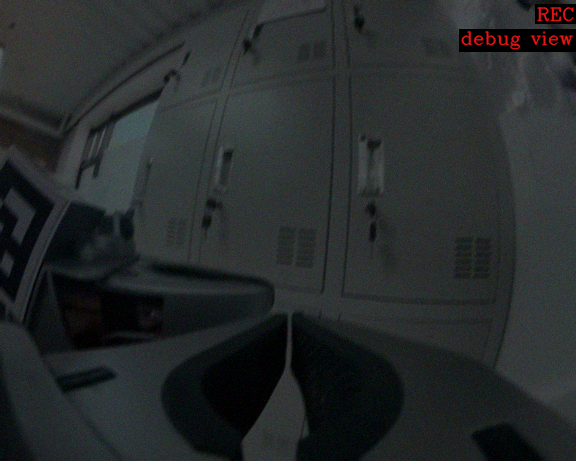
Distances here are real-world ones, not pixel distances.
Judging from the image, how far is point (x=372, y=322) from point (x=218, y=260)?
I get 296 millimeters.
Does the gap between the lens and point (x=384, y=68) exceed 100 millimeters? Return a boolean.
True
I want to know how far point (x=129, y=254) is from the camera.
I'd estimate 119 millimeters.
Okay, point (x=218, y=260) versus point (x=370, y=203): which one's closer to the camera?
Point (x=370, y=203), by the look of it.
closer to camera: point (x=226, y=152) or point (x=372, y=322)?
That would be point (x=372, y=322).
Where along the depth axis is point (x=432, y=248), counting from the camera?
It's 257 millimeters away.
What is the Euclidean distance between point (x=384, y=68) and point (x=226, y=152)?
The distance is about 375 millimeters.
